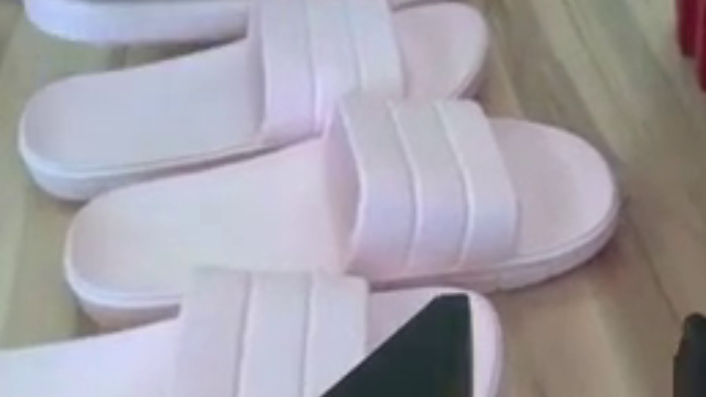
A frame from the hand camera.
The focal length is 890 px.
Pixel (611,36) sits 0.518 m from the camera.
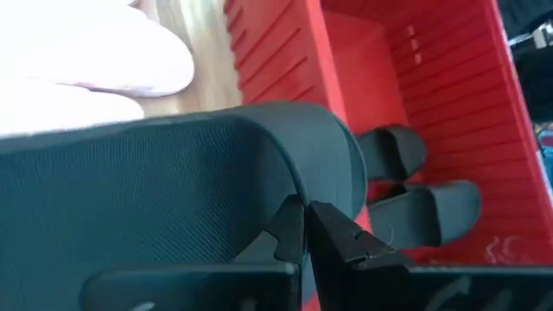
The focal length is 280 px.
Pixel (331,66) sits 0.252 m from the camera.
